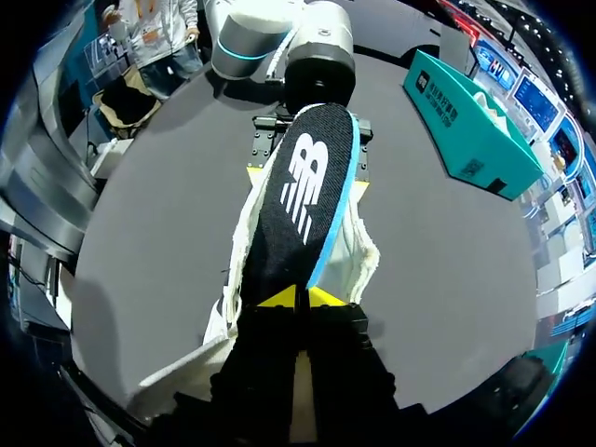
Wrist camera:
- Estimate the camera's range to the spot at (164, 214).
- 20.9 centimeters
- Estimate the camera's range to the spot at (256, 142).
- 19.5 centimeters
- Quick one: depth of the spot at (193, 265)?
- 18.6 centimeters
